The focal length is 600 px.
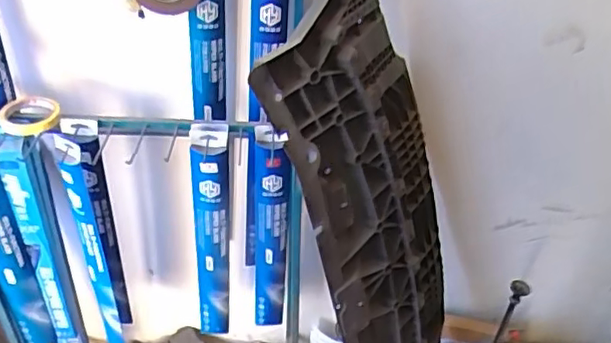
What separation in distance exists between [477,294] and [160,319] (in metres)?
0.815

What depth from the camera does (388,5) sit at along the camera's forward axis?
48.55 inches

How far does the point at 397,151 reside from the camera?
44.24 inches

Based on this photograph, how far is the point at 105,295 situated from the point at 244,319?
52.3 cm

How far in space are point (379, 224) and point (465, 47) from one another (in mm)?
446

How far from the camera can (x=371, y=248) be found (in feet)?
3.796

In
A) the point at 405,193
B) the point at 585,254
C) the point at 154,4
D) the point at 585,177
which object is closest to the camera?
the point at 154,4

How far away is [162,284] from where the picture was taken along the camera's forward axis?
59.31 inches

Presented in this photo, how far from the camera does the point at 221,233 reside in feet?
3.727

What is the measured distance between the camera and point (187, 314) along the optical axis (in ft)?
5.092

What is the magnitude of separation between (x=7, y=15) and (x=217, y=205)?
485mm

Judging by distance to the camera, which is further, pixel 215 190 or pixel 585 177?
pixel 585 177

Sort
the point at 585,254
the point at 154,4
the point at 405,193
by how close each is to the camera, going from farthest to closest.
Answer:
the point at 585,254 → the point at 405,193 → the point at 154,4

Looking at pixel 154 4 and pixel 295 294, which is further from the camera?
pixel 295 294

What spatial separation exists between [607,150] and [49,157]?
1.101 m

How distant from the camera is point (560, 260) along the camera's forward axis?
1576 mm

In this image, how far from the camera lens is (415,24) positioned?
1.273 meters

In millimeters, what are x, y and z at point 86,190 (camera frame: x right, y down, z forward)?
(-373, 33, 1024)

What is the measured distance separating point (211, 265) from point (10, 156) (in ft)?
1.374

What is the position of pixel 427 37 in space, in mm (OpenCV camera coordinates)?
(260, -286, 1294)

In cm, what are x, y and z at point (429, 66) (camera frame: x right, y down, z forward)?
(27.2, -23.2, 133.5)

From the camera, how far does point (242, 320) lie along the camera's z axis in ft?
5.270
